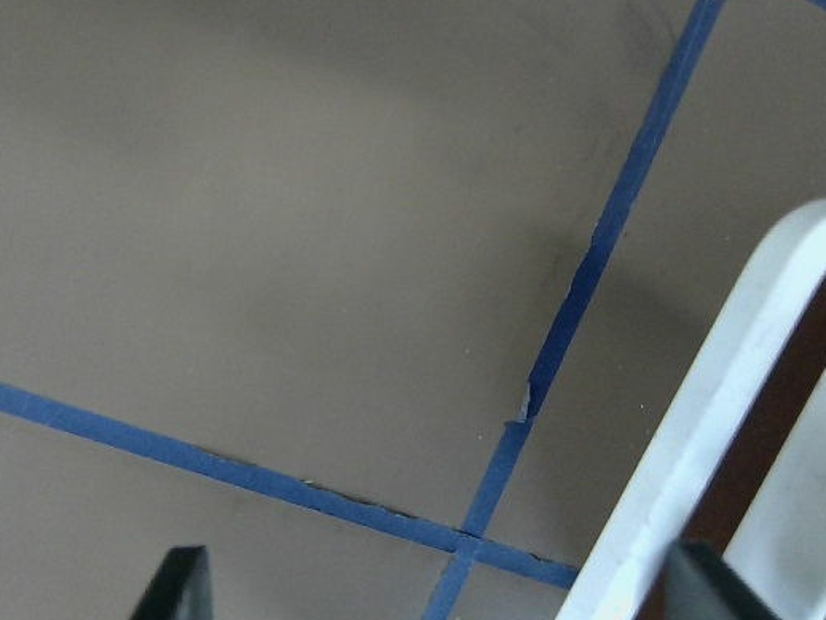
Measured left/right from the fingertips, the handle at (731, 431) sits 53 millimeters to the right.
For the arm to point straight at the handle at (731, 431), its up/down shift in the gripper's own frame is 34 millimeters up.
